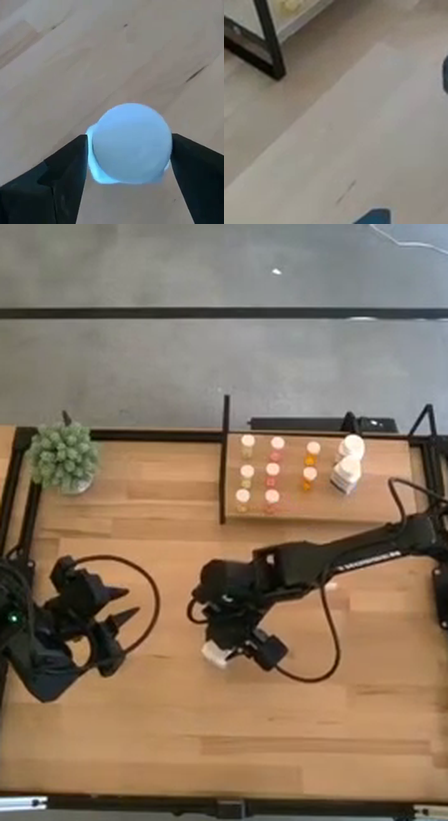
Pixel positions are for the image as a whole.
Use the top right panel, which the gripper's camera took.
(1) Tell me which of point (x=321, y=20) and point (x=416, y=142) is more distant from the lens.
Solution: point (x=321, y=20)
(2) Quick one: depth of point (x=402, y=220)? Use cm. Number only.
Solution: 35.1
(3) I need to know: is point (x=238, y=180) over 57 cm from the camera? Reply YES or NO.
Solution: NO
(4) Distance from point (x=416, y=142) to point (x=394, y=189)? Use cm. Number only.
Solution: 4.6
(5) Calculate the distance from point (x=321, y=20) to point (x=402, y=220). Use cm. Number only.
Solution: 22.0
(6) Do you think point (x=366, y=40) or point (x=340, y=221) is closer to the camera?
Solution: point (x=340, y=221)
